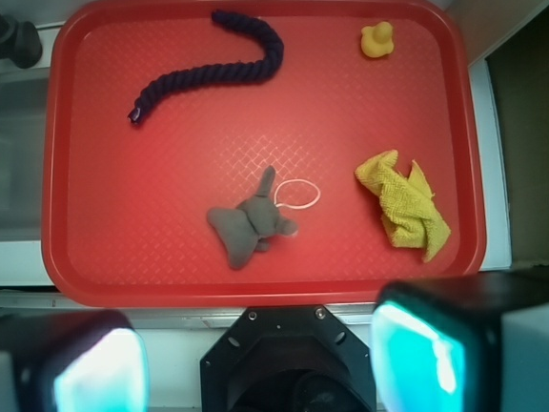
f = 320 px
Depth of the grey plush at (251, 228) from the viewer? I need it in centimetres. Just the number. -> 26.5
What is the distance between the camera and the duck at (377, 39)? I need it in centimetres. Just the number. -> 29.6
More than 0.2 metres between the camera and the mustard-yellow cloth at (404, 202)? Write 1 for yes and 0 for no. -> 1
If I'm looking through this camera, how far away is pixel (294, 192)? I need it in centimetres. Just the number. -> 29.0
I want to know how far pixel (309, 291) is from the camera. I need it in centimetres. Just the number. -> 27.0
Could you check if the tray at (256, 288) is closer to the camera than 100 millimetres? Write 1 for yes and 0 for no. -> 0
